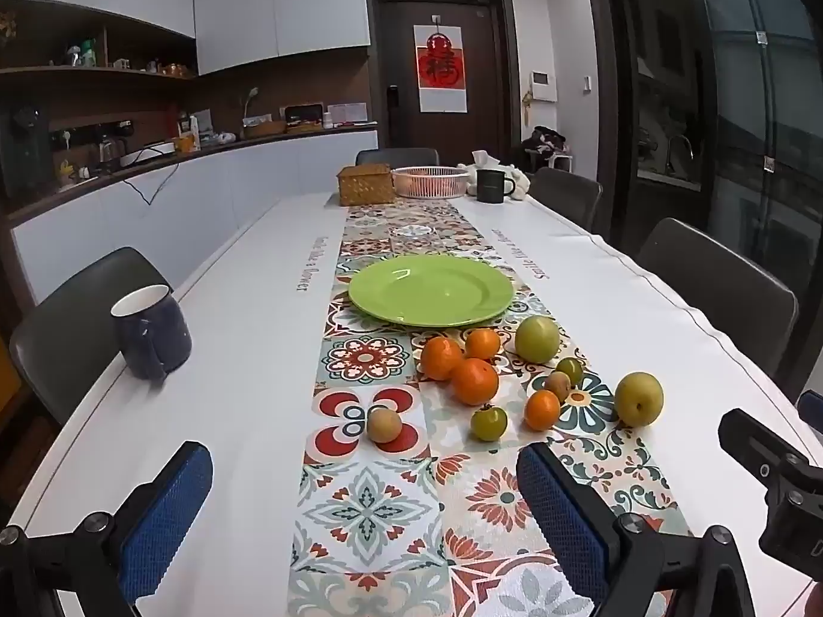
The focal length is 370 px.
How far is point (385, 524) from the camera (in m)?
0.222
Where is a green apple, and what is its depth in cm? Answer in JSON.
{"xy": [639, 399], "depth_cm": 24.3}
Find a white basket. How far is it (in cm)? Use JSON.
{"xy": [416, 180], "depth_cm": 103.4}
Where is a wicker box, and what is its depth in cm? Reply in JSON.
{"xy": [366, 183], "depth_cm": 98.7}
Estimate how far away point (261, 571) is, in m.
0.195
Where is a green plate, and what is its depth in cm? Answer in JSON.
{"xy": [423, 291], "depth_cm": 49.4}
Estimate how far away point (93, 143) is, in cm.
116.8
